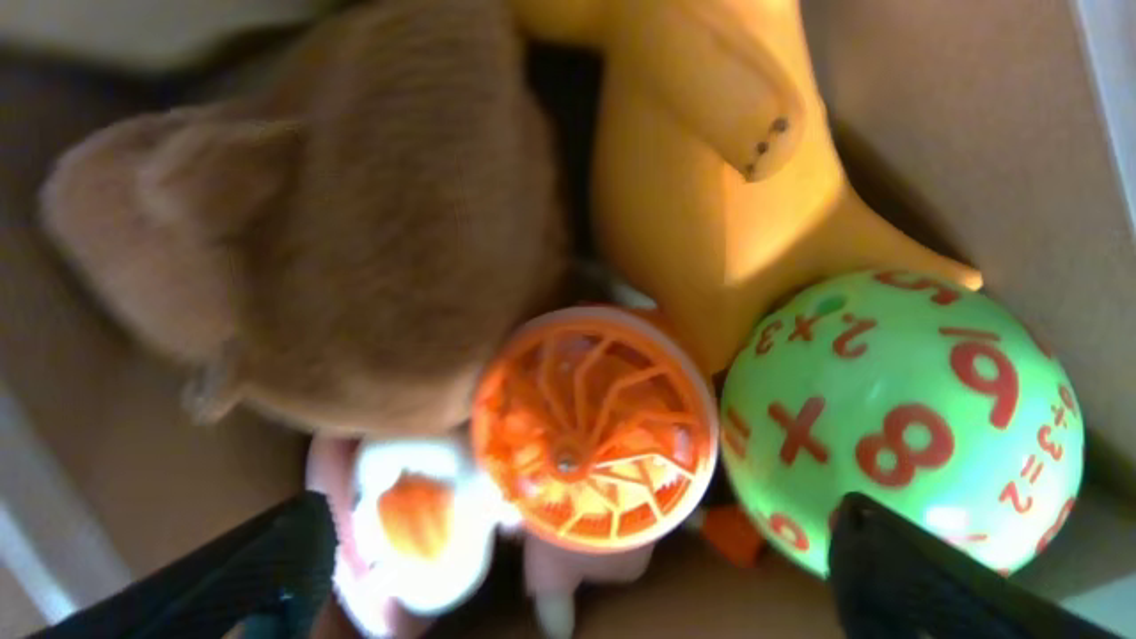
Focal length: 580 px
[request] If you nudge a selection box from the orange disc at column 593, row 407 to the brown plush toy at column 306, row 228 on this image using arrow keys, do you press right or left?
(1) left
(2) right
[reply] 1
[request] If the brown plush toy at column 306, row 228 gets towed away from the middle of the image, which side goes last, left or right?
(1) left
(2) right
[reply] 2
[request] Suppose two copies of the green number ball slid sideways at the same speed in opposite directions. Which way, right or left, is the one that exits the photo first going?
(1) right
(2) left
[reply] 1
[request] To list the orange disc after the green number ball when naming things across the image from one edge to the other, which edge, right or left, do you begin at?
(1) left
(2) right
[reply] 2
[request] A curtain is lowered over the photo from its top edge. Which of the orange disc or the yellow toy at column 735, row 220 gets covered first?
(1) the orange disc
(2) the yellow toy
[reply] 2
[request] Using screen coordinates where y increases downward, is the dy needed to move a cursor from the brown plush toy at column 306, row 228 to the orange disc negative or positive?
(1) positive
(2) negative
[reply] 1
